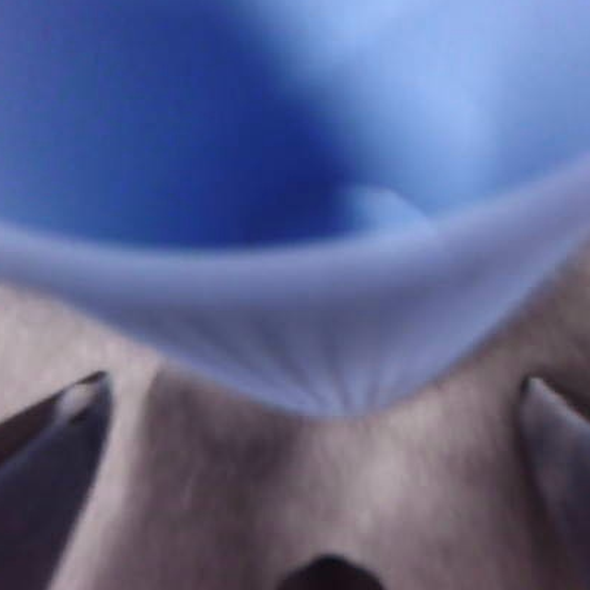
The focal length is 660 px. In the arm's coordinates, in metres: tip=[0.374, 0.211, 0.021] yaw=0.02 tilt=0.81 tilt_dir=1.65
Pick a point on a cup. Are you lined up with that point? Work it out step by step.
Cup: pixel (309, 132)
Where the gripper would land if it went straight down: (320, 388)
Offset right in the picture ≈ -0.002 m
Offset up in the picture ≈ 0.046 m
Picture right, in the arm's axes = (cos(yaw), sin(yaw)) = (cos(0.02), sin(0.02)) = (1.000, 0.020)
Picture up, in the arm's axes = (-sin(yaw), cos(yaw)) = (-0.020, 1.000)
Move = offset right · picture right + offset up · picture up = -0.002 · (1.000, 0.020) + 0.046 · (-0.020, 1.000) = (-0.003, 0.046) m
Target = tip + move = (0.374, 0.211) + (-0.003, 0.046) = (0.371, 0.257) m
Length of the move = √((-0.003)² + 0.046²) = 0.046 m
Lined up (within 0.02 m)? 0.046 ≥ 0.02, so no
